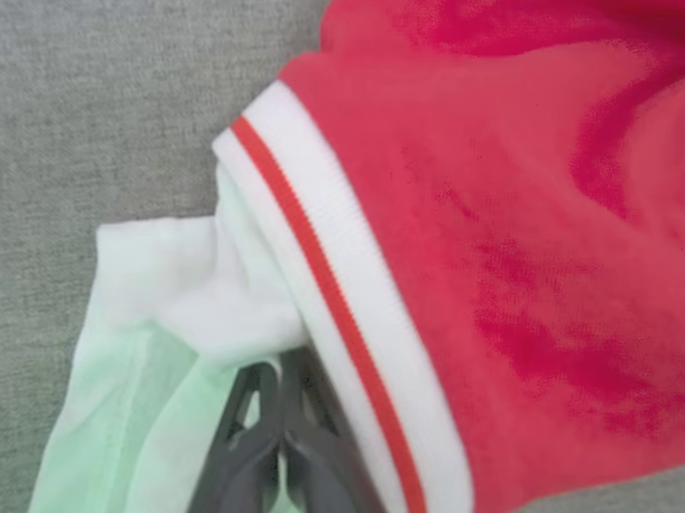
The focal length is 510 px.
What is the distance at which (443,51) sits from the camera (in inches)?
5.31

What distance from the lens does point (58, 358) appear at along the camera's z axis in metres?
0.107

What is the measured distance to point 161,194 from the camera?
0.118 m

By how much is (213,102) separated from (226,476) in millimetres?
92

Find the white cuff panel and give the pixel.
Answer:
(182, 287)

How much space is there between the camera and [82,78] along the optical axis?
12.3cm

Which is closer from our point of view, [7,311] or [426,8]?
[7,311]

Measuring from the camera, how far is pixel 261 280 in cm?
9.7

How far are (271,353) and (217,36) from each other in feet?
0.281

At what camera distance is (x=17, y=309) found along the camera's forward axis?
0.352ft

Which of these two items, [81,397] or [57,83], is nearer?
[81,397]

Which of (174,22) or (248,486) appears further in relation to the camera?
(174,22)

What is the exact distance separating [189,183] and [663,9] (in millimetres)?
135

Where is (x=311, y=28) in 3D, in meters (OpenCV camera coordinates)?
(-0.008, -0.060, 0.136)

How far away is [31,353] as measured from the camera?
0.106 metres

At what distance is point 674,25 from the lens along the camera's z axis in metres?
0.150

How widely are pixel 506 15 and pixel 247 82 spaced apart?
7.1 cm

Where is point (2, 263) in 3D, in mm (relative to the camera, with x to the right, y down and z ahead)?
(-78, 1, 109)
